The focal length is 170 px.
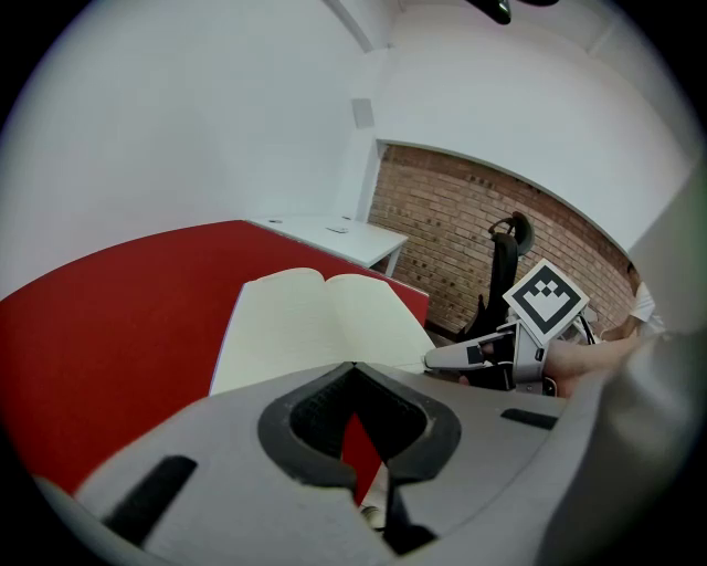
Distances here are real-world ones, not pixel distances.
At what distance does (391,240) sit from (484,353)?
31.20 inches

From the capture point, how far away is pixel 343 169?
1.10 meters

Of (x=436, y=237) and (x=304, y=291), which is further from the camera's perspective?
(x=436, y=237)

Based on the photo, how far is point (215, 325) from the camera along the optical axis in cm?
17.7

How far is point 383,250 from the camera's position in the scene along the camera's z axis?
0.65 metres

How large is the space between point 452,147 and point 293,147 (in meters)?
1.02

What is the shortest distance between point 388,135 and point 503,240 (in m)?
1.12

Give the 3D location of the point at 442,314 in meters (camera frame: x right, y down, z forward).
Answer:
(0.818, 0.296, 1.422)

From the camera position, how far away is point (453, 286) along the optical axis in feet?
4.26

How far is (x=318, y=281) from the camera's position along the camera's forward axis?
283 mm

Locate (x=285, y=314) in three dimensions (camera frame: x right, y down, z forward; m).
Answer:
(-0.090, 0.042, 0.210)

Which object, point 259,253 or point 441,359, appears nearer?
point 441,359

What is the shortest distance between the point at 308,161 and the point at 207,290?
0.91 m

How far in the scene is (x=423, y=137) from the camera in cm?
91.0

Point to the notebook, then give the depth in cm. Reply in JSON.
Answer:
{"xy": [322, 314], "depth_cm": 22.6}

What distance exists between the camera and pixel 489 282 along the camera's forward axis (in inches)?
45.02

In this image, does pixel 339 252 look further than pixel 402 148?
No

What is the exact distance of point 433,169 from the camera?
107.3cm
